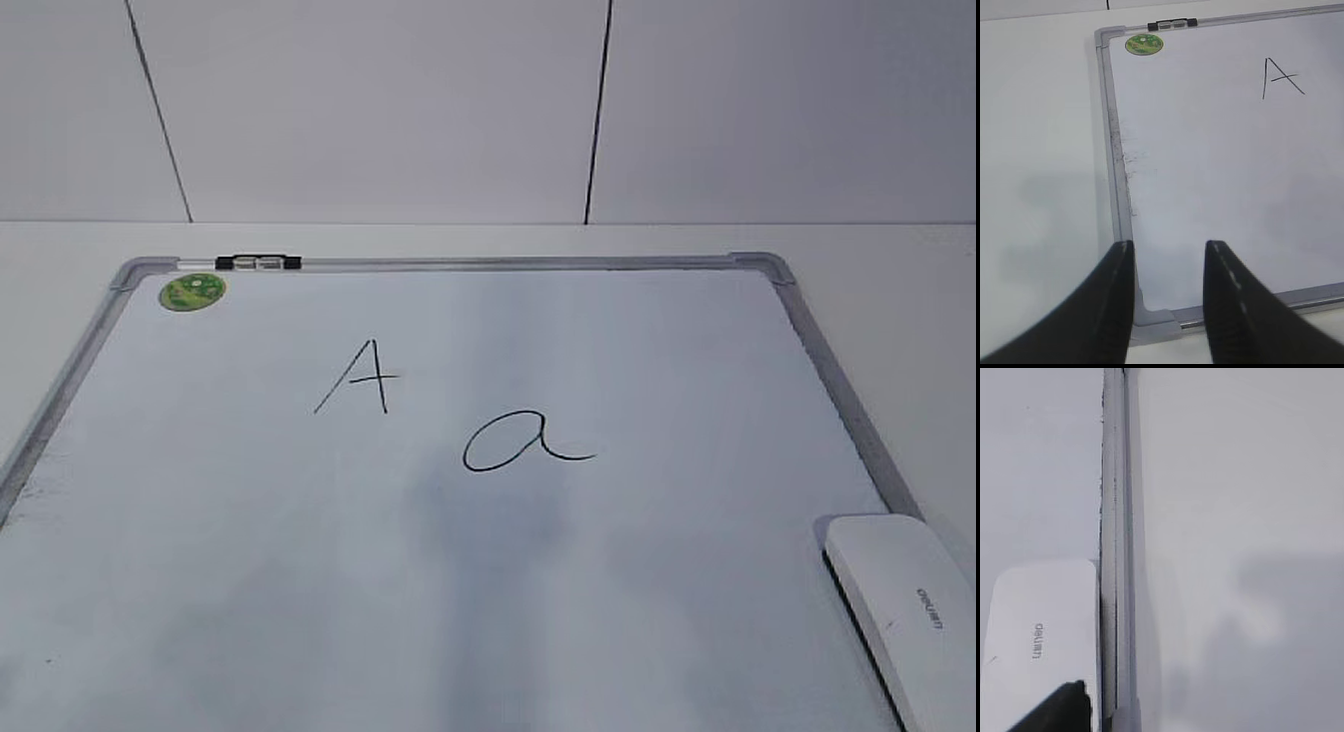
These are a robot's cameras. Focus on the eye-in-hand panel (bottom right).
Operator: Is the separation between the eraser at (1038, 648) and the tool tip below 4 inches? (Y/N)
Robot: N
